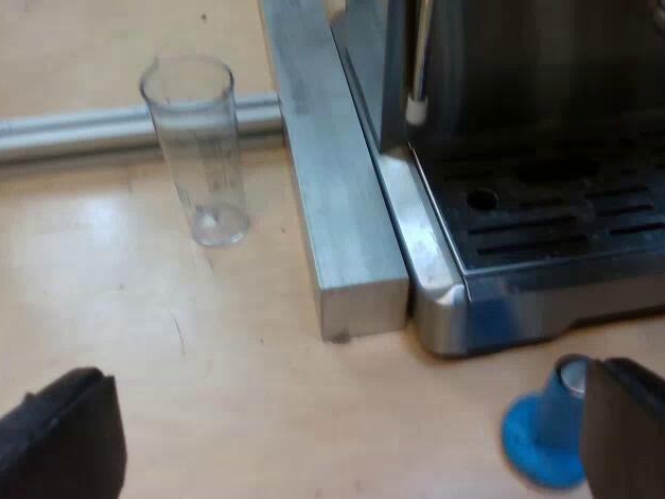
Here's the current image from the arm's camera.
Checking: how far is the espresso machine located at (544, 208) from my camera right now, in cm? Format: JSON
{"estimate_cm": 38.1}
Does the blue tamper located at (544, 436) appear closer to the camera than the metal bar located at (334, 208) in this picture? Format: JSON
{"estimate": true}
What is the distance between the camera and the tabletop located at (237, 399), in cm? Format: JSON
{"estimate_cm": 36.4}
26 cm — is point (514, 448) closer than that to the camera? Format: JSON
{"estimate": false}
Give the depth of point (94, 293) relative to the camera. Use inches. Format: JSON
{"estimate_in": 16.4}
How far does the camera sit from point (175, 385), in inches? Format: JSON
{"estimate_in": 14.6}
